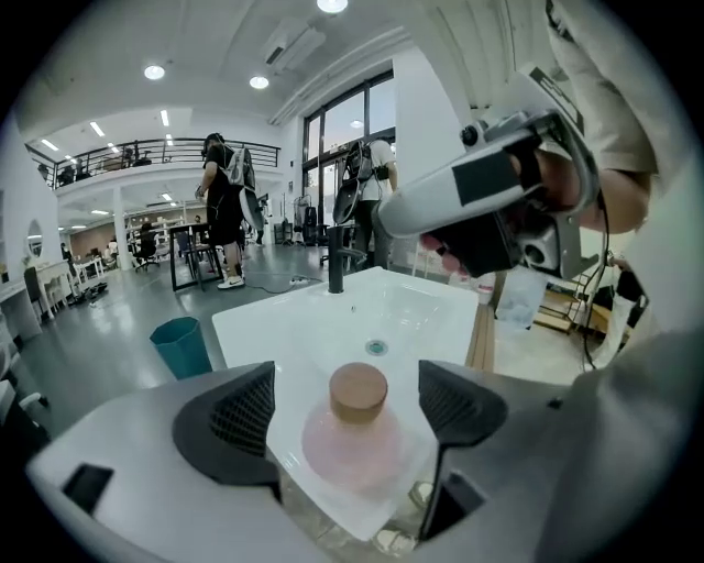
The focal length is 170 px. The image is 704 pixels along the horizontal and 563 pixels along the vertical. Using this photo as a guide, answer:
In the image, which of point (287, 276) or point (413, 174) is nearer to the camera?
point (287, 276)

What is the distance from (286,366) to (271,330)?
96 mm

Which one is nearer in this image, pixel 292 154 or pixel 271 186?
pixel 292 154

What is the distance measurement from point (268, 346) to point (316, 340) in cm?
8.5

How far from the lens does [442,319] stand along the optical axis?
1.212ft

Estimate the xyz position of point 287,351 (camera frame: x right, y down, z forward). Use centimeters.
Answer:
(-10.8, 11.9, 26.0)

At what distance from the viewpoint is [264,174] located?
484.5cm

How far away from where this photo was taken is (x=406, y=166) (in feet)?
8.419

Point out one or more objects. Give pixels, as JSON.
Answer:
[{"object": "brown cap", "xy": [359, 390]}, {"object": "small pink bottle", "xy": [354, 441]}]

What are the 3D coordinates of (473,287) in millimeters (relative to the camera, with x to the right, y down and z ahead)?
(1653, 86, 1955)

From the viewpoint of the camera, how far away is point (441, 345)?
0.940 feet

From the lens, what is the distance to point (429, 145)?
2191 mm

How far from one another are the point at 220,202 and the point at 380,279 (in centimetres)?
169.1

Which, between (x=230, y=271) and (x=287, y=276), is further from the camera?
(x=287, y=276)

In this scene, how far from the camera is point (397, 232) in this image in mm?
84

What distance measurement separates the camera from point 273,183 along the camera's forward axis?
5.233m

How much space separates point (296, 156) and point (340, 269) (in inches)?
236.13

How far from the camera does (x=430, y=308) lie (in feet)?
1.373
